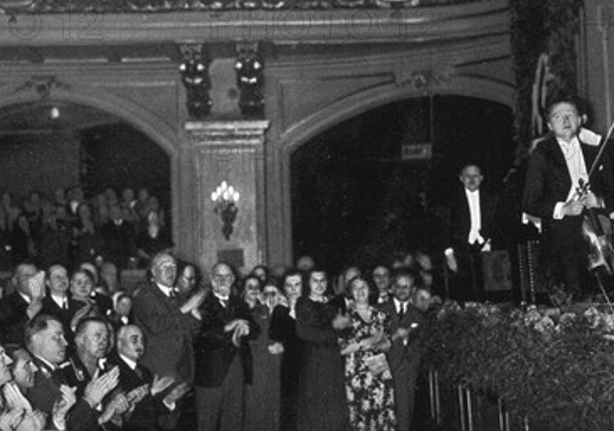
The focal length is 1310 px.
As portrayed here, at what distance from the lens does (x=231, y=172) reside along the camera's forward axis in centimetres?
1752

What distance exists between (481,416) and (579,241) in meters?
1.31

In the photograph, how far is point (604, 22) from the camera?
1248cm

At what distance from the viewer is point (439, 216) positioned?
17.6 m

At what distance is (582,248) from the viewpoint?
313 inches

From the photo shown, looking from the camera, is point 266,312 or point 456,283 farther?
point 456,283

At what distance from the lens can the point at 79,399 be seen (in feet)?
18.3

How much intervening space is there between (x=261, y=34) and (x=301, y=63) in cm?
132

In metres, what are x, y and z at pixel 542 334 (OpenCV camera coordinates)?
(1.21, 0.61, 6.66)

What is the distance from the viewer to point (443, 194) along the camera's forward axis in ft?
58.5

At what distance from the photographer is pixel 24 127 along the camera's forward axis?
2016cm

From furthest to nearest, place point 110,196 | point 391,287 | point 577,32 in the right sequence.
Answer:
point 110,196 > point 577,32 > point 391,287

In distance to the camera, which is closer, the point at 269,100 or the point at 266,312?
the point at 266,312

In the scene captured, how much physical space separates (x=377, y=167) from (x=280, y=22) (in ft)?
9.22

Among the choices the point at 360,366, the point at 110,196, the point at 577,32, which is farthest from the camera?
the point at 110,196

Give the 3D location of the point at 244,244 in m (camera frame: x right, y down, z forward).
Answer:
(-0.81, 0.39, 17.24)

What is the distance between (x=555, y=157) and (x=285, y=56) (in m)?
9.82

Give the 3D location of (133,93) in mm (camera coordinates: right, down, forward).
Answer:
(-2367, -1669, 18061)

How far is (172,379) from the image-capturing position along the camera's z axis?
324 inches

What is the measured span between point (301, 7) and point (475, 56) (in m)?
2.47

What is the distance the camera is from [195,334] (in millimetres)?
8931

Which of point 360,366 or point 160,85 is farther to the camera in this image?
point 160,85

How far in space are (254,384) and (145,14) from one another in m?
8.21
